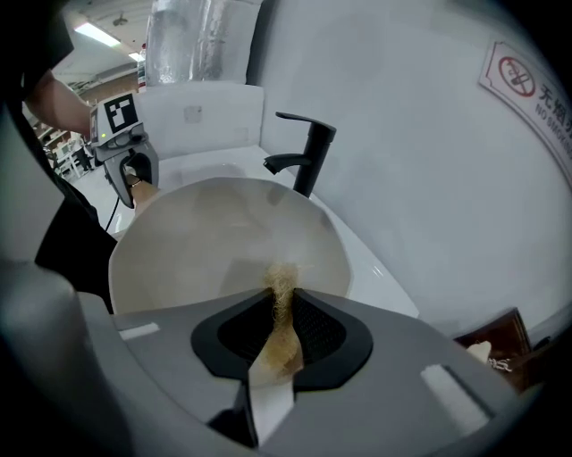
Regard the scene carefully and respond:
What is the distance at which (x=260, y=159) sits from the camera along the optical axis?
426 mm

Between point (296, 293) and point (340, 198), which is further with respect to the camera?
point (340, 198)

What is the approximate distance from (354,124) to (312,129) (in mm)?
121

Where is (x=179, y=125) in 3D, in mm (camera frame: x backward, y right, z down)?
(-301, -344, -316)

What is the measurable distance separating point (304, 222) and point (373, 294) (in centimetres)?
18.1

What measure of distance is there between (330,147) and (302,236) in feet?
0.731

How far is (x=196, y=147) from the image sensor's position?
1.247ft

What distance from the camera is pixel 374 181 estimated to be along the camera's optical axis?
0.773ft

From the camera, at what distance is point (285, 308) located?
100 millimetres

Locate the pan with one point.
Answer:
(224, 242)

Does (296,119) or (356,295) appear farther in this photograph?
(356,295)

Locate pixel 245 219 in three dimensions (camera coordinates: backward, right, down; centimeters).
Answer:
(-26.7, -8.5, -1.1)

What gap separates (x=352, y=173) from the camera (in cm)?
26.8

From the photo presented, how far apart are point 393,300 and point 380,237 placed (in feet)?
0.425

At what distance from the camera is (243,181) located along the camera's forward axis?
0.261 m

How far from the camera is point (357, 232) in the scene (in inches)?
11.82

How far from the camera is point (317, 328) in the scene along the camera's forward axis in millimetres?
67

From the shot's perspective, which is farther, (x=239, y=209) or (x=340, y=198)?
(x=340, y=198)
